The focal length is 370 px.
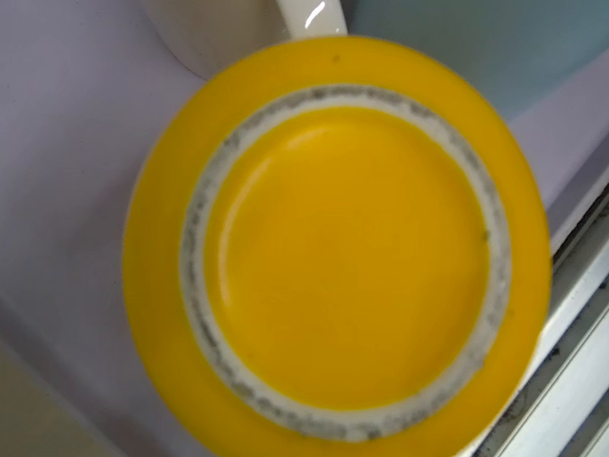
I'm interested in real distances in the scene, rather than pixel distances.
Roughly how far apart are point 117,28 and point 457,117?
15.7 centimetres

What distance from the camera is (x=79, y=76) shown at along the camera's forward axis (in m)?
0.159

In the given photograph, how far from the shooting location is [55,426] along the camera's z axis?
147mm

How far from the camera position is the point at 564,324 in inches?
6.51

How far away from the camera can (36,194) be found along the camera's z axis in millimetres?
153

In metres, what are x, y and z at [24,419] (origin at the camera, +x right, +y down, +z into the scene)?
(-0.115, 0.074, 0.146)

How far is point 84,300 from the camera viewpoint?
15.0 cm

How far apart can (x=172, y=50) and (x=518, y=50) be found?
0.411 feet

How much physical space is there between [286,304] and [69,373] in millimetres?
135

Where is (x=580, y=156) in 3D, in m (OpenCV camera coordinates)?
(0.122, -0.029, 0.167)

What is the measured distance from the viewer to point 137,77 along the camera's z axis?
160 millimetres

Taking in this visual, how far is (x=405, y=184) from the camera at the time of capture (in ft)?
0.190

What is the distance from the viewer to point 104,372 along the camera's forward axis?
0.147 meters

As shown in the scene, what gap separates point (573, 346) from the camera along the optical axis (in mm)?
165

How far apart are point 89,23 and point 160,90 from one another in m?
0.040

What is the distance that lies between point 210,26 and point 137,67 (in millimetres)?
54

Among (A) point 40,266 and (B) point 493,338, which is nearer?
(B) point 493,338

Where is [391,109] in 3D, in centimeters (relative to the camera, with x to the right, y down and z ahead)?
(1.3, -1.7, 5.9)

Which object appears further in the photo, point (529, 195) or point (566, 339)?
point (566, 339)

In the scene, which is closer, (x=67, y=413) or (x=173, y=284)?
(x=173, y=284)

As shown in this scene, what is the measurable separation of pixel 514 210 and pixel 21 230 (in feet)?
0.576
